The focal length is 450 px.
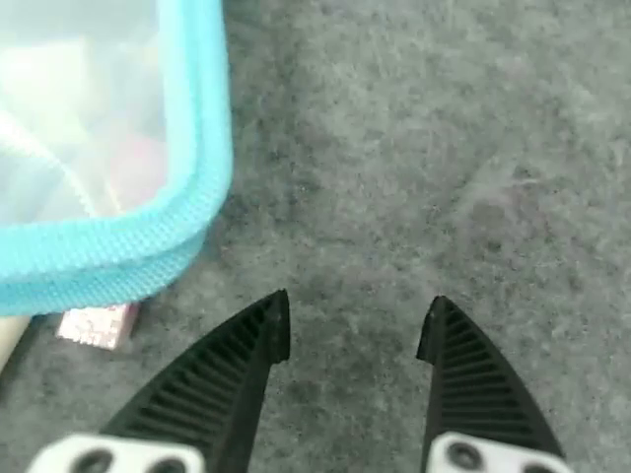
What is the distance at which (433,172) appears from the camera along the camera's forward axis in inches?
6.08

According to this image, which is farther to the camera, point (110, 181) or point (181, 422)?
point (110, 181)

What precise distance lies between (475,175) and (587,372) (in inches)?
2.98

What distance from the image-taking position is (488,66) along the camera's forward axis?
0.537 feet

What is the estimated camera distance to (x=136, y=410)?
0.084 meters

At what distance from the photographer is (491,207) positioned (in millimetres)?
155

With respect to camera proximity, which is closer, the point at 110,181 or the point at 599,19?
the point at 110,181

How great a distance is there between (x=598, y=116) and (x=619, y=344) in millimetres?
82

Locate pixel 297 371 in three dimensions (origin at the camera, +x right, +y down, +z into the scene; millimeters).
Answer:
(-4, 43, 138)

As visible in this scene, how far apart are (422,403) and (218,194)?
96mm

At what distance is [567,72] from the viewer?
0.167 metres

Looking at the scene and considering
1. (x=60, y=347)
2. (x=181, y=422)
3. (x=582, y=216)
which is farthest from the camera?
(x=582, y=216)

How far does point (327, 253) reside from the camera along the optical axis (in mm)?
145

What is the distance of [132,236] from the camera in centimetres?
8.4

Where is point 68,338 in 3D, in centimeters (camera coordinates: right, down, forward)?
(-7.1, 3.1, 13.2)

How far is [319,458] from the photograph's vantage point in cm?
13.5

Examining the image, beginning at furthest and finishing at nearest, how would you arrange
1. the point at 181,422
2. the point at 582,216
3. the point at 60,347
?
1. the point at 582,216
2. the point at 60,347
3. the point at 181,422

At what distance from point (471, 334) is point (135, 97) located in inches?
4.71

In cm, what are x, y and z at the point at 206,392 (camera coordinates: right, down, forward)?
(-2.1, 3.2, 9.1)

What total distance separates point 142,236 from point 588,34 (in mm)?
180

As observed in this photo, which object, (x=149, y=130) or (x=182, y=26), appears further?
(x=149, y=130)

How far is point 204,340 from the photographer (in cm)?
10.5

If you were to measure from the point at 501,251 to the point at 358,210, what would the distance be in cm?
5.1
